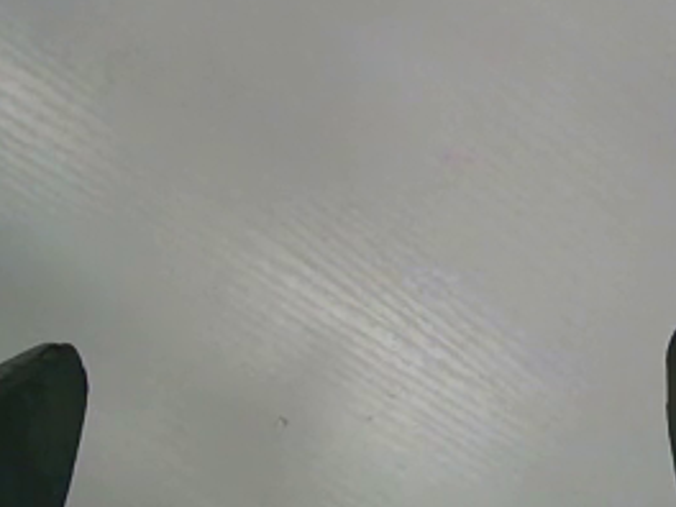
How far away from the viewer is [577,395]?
295 millimetres

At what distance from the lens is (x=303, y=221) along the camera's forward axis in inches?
11.25

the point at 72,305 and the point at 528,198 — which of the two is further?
the point at 528,198

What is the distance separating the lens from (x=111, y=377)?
0.274 metres

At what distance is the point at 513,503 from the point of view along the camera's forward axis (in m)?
0.289

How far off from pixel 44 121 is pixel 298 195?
7.1cm

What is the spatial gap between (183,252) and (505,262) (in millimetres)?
92

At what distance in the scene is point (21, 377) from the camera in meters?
0.130

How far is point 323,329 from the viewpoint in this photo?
28.4cm

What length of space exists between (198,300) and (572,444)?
0.115m

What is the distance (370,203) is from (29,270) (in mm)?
94

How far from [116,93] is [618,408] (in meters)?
0.170

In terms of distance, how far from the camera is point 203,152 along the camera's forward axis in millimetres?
282

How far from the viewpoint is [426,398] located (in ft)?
0.943

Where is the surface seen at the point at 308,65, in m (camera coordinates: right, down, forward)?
(-0.008, -0.054, 0.289)

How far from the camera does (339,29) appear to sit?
0.957ft

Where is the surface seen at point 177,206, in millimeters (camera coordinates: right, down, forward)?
(-43, -13, 280)

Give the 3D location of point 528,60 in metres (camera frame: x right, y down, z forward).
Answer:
(0.058, -0.058, 0.300)

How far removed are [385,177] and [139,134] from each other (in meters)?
0.069

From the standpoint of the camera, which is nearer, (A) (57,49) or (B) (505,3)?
(A) (57,49)

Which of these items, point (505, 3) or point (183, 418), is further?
point (505, 3)
